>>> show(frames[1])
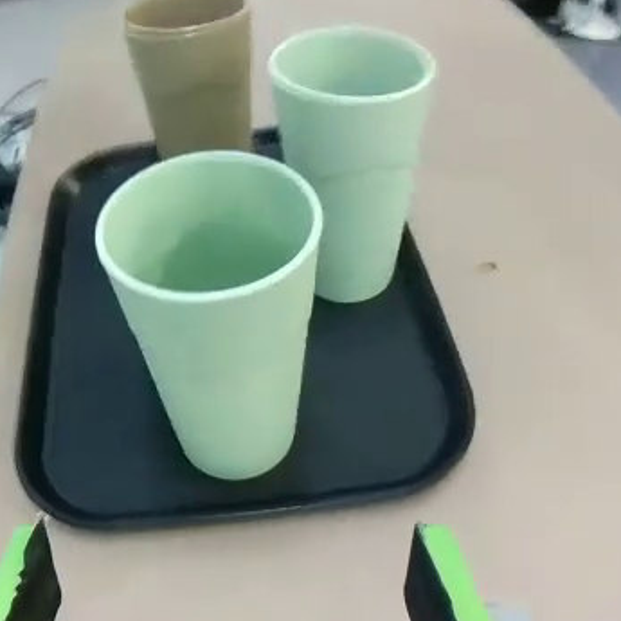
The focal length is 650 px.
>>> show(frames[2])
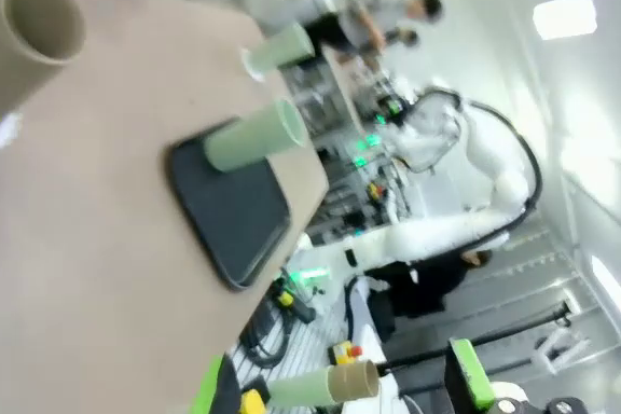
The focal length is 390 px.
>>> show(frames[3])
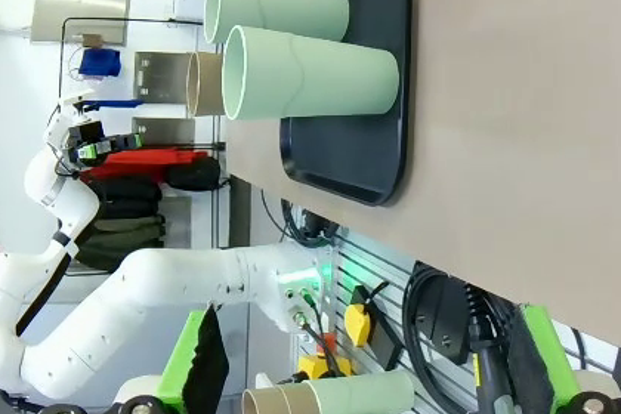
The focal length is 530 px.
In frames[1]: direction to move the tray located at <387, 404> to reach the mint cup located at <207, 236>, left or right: left
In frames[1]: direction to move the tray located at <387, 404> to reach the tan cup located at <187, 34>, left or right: left
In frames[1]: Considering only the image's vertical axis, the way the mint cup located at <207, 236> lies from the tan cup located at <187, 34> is down.
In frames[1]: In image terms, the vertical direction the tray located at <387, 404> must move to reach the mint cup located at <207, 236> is up.
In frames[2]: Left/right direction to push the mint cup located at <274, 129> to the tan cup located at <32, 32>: left.
